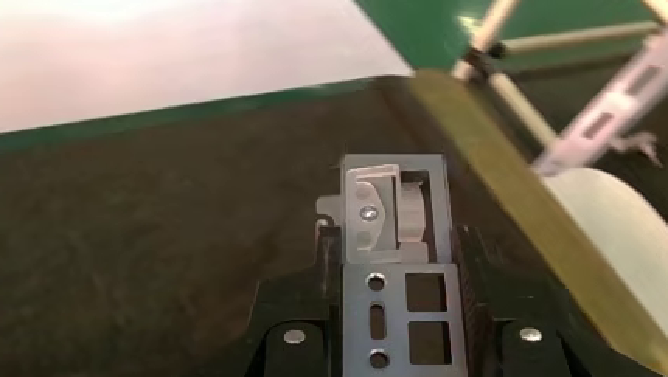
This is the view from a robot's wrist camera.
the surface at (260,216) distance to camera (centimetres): 30.8
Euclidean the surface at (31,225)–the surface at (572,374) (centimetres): 22.2
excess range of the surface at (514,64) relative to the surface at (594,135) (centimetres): 77.0
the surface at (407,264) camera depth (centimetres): 15.6
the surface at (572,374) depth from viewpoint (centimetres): 11.1
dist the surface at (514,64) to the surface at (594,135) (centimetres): 80.7
